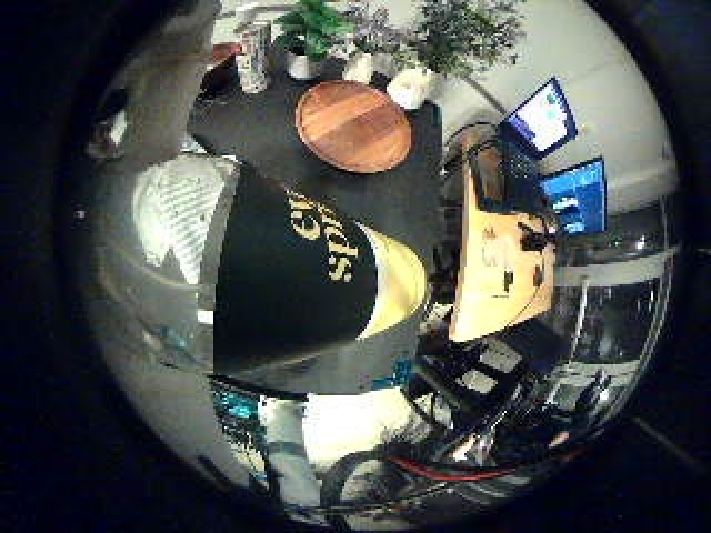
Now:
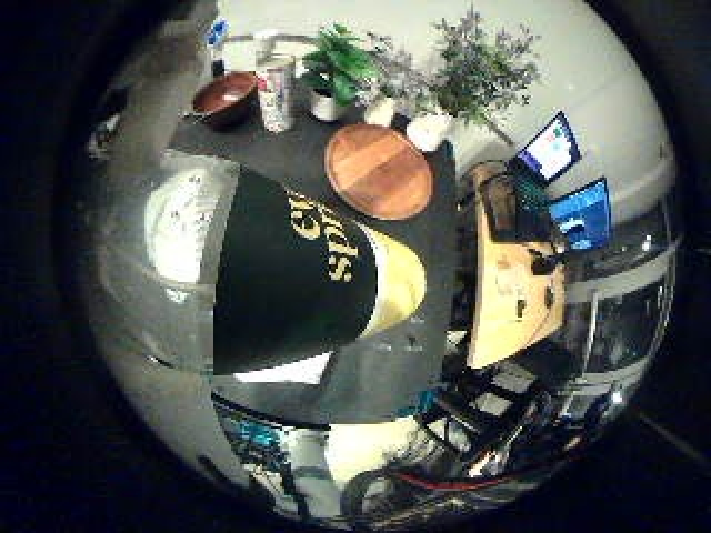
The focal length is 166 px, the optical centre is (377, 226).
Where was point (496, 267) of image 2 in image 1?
[482, 236]
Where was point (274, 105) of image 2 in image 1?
[250, 67]
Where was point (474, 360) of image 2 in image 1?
[456, 333]
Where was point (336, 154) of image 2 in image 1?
[307, 108]
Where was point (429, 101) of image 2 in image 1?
[407, 53]
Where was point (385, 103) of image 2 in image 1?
[363, 59]
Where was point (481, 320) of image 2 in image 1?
[464, 290]
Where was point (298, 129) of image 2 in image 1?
[275, 89]
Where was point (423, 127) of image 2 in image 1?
[402, 83]
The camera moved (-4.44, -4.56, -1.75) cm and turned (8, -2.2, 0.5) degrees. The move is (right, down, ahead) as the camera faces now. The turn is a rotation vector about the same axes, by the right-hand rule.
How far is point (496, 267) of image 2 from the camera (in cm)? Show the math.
Match in image 1: (482, 236)
Lens distortion: too large to triangulate
Estimated depth ≈ 49.0 cm
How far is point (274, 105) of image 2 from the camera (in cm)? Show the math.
Match in image 1: (250, 67)
Lens distortion: too large to triangulate
Estimated depth ≈ 26.3 cm
